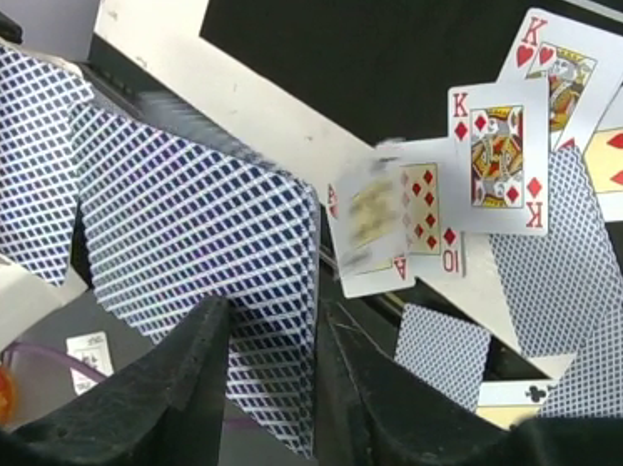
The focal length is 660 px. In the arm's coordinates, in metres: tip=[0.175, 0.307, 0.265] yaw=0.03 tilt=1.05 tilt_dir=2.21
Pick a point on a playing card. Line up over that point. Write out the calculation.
Playing card: at (583, 62)
Where the gripper would land: (269, 310)
Offset right in the image ~ -0.028 m (measured in the arm's xy plane; from this camera angle, the point appears right of the landing spot)
Offset up in the image ~ 0.092 m
Image right, in the arm's axes = (cos(yaw), sin(yaw)) = (cos(0.03), sin(0.03)) = (1.000, 0.030)
Image up, in the arm's axes = (-sin(yaw), cos(yaw)) = (-0.030, 1.000)
Move = offset right * image right + offset up * image up = -0.028 * (1.000, 0.030) + 0.092 * (-0.030, 1.000) = (-0.031, 0.091) m
Goal = tip + move = (0.175, 0.307) + (-0.031, 0.091) = (0.144, 0.398) m
Distance to move = sqrt((-0.031)**2 + 0.091**2) = 0.096 m
Lined up before the move (within 0.02 m)? 0.096 >= 0.02, so no
